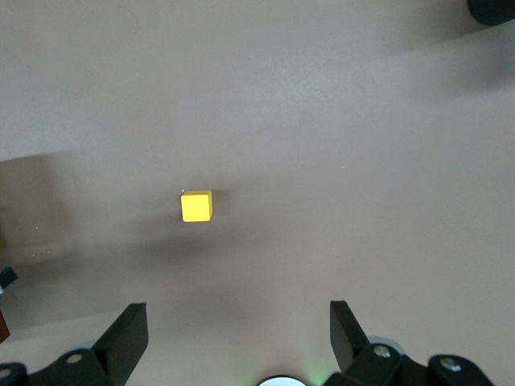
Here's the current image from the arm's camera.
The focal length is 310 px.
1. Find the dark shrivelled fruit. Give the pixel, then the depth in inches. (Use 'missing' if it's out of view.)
missing
